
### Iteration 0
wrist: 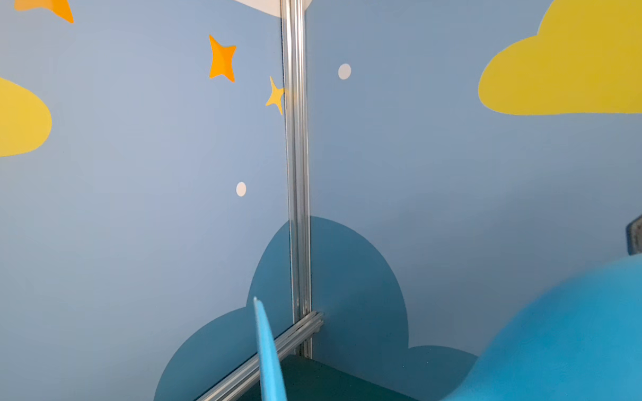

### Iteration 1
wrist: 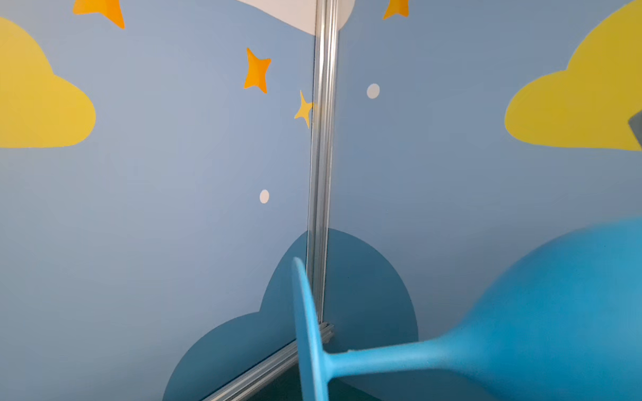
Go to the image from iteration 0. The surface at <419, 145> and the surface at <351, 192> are 0.154 metres apart.
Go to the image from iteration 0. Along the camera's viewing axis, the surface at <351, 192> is 0.754 metres out.
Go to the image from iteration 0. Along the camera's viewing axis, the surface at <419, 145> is 0.676 metres out.
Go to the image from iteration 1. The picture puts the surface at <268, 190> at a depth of 0.692 metres.
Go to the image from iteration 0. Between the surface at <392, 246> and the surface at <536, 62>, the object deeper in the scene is the surface at <392, 246>.
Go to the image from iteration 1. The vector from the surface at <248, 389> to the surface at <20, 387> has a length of 0.368 metres.
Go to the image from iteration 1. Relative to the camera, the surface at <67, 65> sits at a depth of 0.393 metres.
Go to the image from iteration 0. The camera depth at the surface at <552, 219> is 0.593 metres.
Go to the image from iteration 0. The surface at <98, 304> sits 0.435 metres from the camera.
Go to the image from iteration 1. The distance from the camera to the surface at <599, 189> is 0.570 metres.
